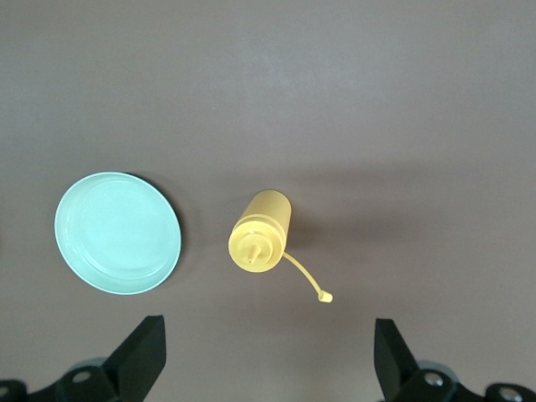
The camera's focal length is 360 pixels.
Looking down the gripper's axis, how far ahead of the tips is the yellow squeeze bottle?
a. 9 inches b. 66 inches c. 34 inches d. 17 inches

a. 9 inches

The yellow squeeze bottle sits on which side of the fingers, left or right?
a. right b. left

b. left

